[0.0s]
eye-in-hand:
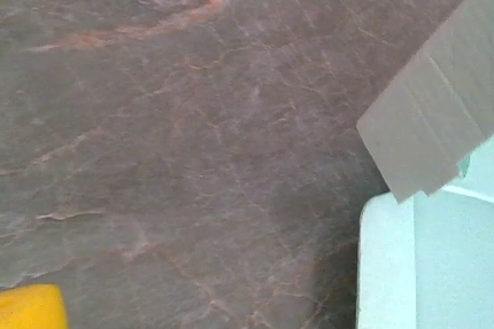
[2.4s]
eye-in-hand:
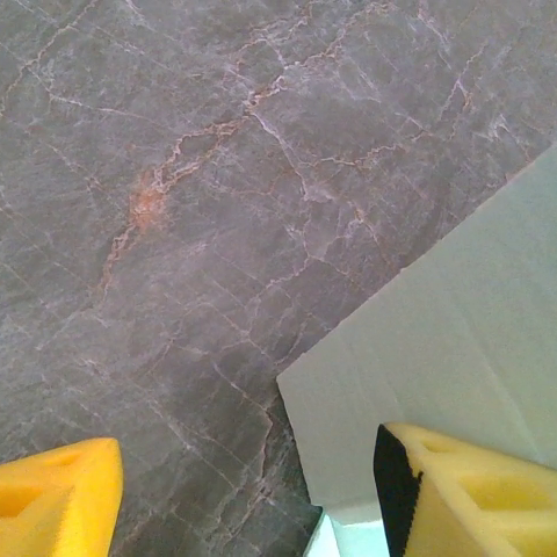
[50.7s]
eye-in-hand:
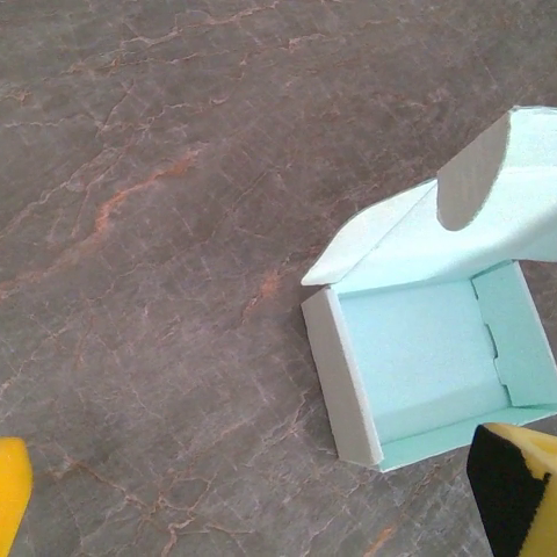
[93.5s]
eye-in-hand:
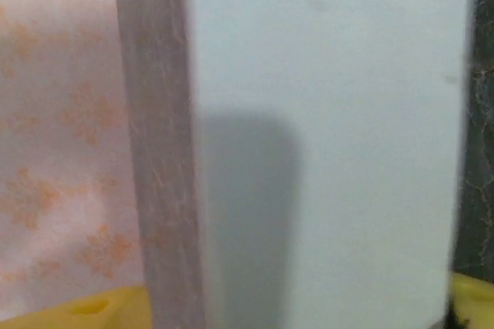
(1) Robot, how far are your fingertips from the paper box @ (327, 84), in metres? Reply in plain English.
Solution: Measured from the fingertips, the paper box @ (327, 84) is 0.051 m away.
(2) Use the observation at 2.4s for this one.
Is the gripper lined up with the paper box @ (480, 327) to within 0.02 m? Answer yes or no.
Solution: no
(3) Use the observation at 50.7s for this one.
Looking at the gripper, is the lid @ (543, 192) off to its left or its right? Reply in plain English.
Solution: The side of the gripper that the lid @ (543, 192) is on is the right.
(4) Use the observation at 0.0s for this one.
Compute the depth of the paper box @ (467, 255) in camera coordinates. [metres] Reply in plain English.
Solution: The paper box @ (467, 255) has a depth from the camera of 0.215 m.
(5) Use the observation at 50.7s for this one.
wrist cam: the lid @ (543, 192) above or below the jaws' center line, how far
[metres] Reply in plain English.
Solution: The tool-frame vertical offset from the gripper line to the lid @ (543, 192) comes out to 0.021 m up.
